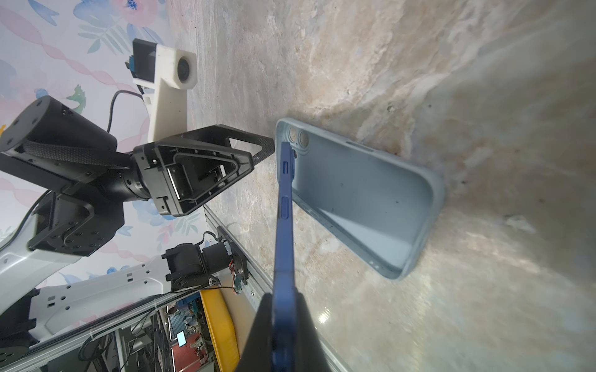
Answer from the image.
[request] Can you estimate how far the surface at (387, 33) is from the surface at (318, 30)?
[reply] 5.8cm
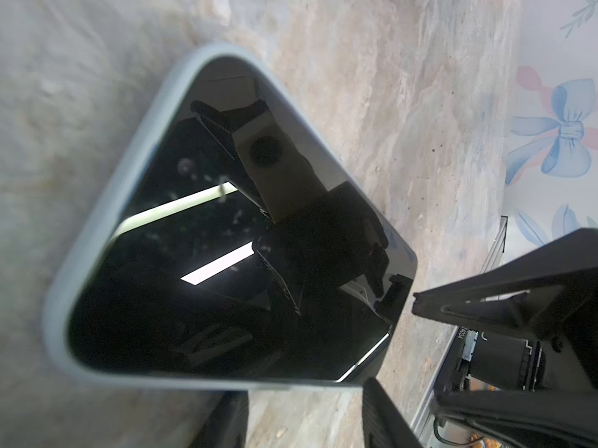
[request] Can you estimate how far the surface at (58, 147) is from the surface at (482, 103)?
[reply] 34.7cm
